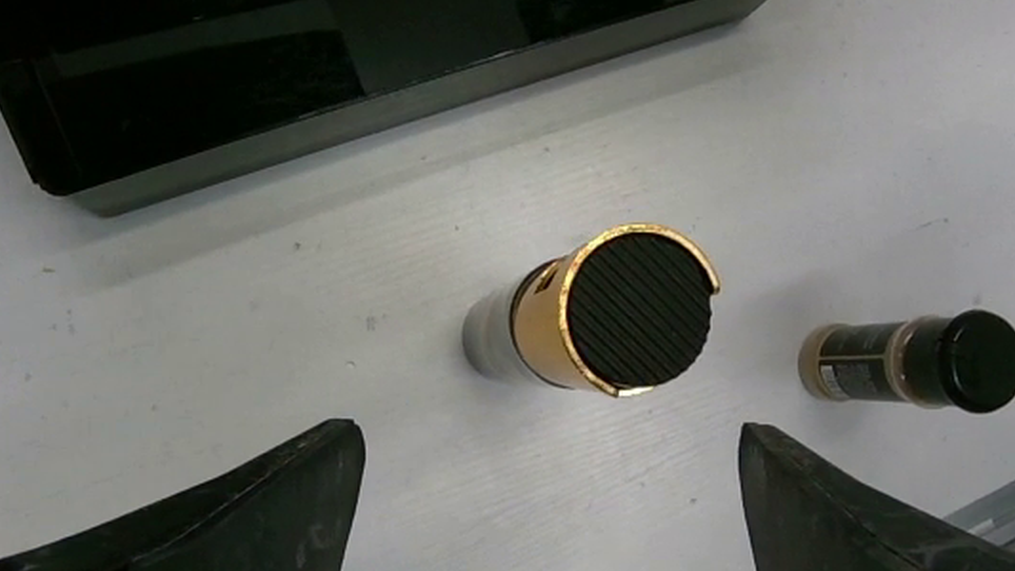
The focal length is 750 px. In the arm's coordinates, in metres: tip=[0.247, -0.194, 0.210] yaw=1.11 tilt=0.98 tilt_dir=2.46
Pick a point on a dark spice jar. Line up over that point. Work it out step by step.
Dark spice jar: pixel (962, 360)
Spot straight below the gripper: (431, 418)
Offset right in the image ≈ 0.191 m
Offset up in the image ≈ 0.023 m
Image right, in the arm's axes = (cos(yaw), sin(yaw)) = (cos(1.11), sin(1.11)) = (0.445, 0.896)
Image up, in the arm's axes = (-sin(yaw), cos(yaw)) = (-0.896, 0.445)
Move = offset right * image right + offset up * image up = 0.191 * (0.445, 0.896) + 0.023 * (-0.896, 0.445) = (0.064, 0.181) m
New position = tip + move = (0.247, -0.194) + (0.064, 0.181) = (0.311, -0.013) m
Length of the move = sqrt(0.064^2 + 0.181^2) = 0.192 m
Lined up before moving (within 0.02 m)? 0.192 >= 0.02, so no
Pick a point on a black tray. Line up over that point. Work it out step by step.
Black tray: pixel (183, 40)
Spot straight below the gripper: (431, 418)
Offset right in the image ≈ -0.105 m
Offset up in the image ≈ 0.155 m
Image right, in the arm's axes = (cos(yaw), sin(yaw)) = (cos(1.11), sin(1.11)) = (0.445, 0.896)
Image up, in the arm's axes = (-sin(yaw), cos(yaw)) = (-0.896, 0.445)
Move = offset right * image right + offset up * image up = -0.105 * (0.445, 0.896) + 0.155 * (-0.896, 0.445) = (-0.186, -0.025) m
New position = tip + move = (0.247, -0.194) + (-0.186, -0.025) = (0.061, -0.219) m
Length of the move = sqrt((-0.186)^2 + (-0.025)^2) = 0.188 m
Lined up before moving (within 0.02 m)? 0.188 >= 0.02, so no
